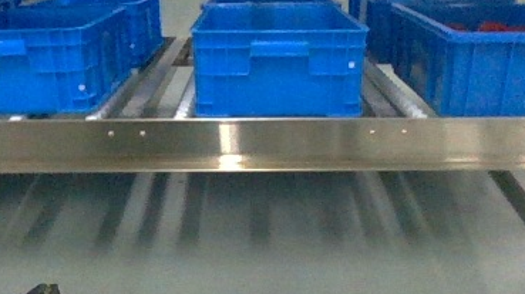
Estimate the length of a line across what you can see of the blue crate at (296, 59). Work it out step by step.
Physical size ≈ 29.7 cm
Edge pixels: (194, 59), (362, 59)
Size in the image = 362 - 194 = 168 px
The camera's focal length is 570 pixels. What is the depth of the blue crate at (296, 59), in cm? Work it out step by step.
Depth = focal length · physical size / size in the image = 570 · 29.7 / 168 = 100.8 cm
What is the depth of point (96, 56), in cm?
110.5
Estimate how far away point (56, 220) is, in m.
1.363
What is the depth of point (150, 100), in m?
1.114
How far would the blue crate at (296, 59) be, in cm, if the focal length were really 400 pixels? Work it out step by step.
Depth = focal length · physical size / size in the image = 400 · 29.7 / 168 = 70.7 cm
